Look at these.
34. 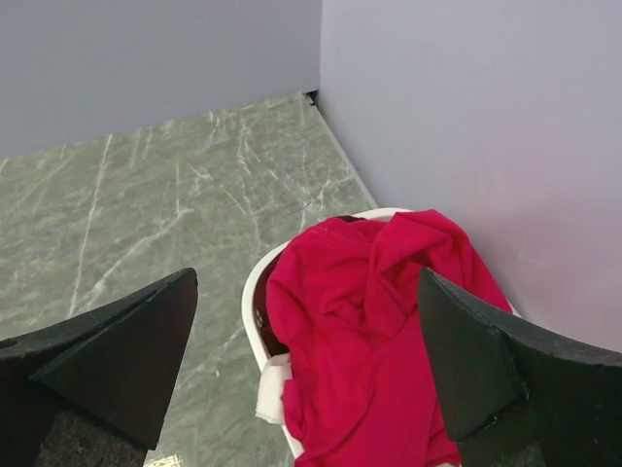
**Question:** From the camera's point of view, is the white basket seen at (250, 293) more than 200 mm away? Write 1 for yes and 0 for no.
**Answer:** 1

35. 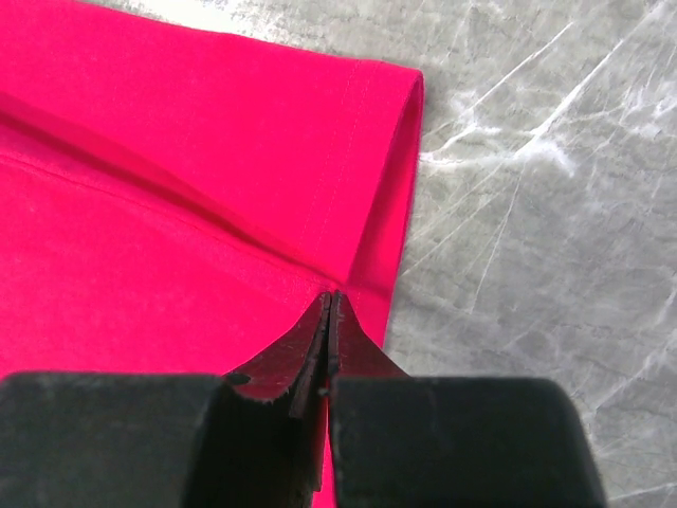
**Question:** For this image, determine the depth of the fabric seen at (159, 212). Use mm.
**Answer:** roughly 184 mm

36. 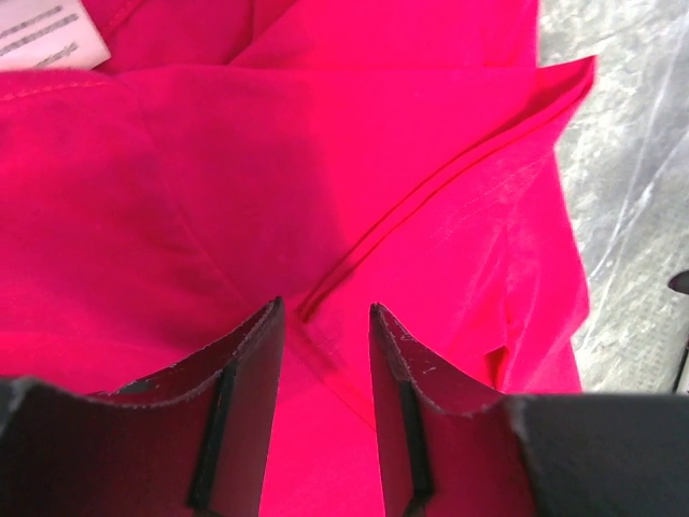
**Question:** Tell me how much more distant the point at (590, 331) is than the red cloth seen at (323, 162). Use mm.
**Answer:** roughly 190 mm

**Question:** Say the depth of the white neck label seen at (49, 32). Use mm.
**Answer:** roughly 95 mm

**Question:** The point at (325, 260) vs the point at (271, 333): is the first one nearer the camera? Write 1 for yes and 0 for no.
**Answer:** 0

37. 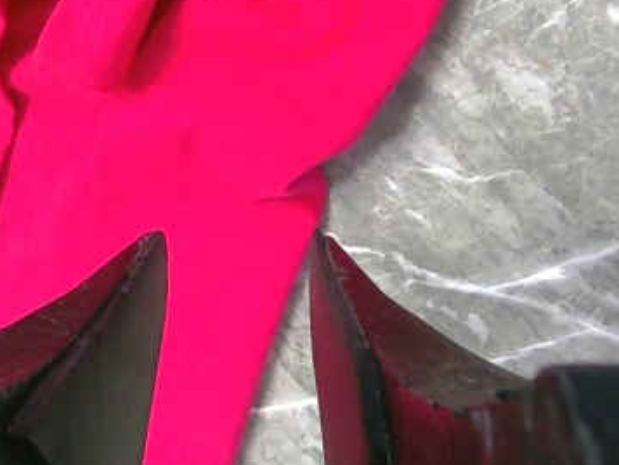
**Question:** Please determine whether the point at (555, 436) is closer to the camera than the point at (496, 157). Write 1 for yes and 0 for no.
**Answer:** 1

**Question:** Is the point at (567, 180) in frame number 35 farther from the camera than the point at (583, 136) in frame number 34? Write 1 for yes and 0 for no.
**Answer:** 0

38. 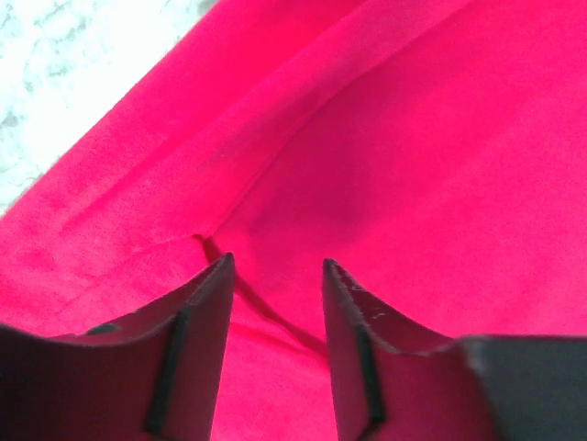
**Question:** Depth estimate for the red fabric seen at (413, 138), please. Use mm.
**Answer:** roughly 158 mm

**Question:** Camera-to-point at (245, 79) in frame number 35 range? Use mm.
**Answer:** roughly 163 mm

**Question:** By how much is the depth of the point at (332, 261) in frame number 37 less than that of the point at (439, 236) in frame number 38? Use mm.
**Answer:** 55 mm

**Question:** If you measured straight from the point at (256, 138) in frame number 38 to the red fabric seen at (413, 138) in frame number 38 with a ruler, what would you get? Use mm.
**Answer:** roughly 69 mm

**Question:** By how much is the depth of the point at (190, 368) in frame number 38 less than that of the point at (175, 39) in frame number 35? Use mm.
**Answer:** 81 mm

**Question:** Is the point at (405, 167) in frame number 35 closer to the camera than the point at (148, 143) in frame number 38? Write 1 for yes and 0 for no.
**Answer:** 0

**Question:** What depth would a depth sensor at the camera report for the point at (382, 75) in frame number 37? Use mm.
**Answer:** roughly 197 mm

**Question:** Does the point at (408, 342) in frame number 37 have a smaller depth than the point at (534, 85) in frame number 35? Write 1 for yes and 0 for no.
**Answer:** 1

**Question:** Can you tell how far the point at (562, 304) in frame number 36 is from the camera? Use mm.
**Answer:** roughly 248 mm

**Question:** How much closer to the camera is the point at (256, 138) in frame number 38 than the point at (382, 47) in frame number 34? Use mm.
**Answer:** 307 mm

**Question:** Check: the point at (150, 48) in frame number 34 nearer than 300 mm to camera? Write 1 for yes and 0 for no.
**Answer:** 0

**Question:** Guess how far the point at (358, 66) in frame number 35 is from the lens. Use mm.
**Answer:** roughly 157 mm

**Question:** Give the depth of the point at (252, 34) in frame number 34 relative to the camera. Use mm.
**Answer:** roughly 570 mm

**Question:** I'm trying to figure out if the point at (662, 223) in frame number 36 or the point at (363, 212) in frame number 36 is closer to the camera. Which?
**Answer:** the point at (363, 212) in frame number 36

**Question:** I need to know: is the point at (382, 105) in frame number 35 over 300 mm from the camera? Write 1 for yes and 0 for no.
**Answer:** 0

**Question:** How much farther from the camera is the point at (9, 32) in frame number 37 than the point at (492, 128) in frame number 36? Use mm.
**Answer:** 88 mm

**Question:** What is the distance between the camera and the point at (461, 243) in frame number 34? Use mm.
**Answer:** roughly 352 mm

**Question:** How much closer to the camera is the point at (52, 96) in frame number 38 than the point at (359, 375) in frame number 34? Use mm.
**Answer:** 191 mm

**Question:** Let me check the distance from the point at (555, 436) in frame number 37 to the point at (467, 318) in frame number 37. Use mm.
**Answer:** roughly 192 mm

